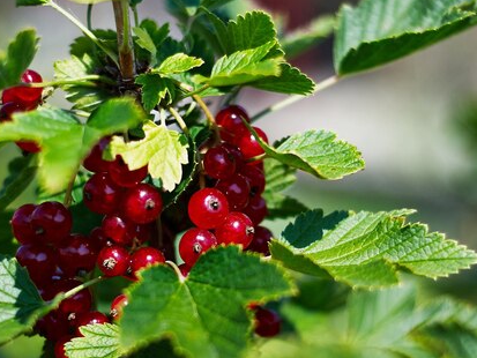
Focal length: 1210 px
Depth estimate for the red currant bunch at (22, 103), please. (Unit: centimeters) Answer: 30.5 cm.
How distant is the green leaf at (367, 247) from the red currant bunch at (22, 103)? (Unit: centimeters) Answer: 9.3 cm.
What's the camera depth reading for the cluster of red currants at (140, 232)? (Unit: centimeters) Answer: 30.8 cm.
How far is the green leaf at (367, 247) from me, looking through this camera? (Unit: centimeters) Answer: 29.8 cm.
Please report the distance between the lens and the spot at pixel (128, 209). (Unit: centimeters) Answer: 29.8 cm.
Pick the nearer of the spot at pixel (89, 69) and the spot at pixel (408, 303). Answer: The spot at pixel (89, 69).
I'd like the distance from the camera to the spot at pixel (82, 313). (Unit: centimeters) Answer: 30.1 cm.
